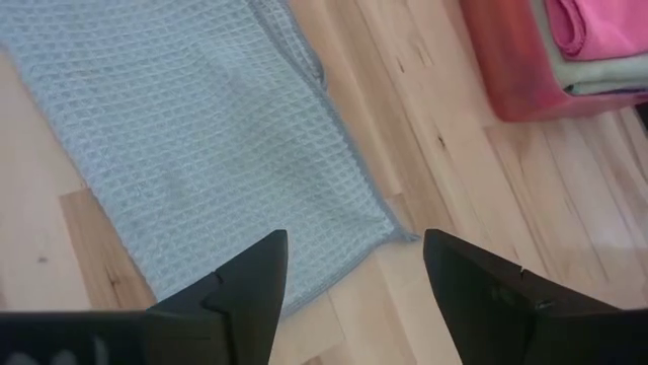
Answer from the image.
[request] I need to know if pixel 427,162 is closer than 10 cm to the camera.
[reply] No.
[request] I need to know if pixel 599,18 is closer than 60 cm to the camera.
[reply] Yes.
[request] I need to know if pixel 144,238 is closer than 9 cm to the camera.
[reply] No.
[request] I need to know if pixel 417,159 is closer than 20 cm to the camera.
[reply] No.
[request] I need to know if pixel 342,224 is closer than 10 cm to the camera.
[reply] No.
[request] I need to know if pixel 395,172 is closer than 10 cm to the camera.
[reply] No.
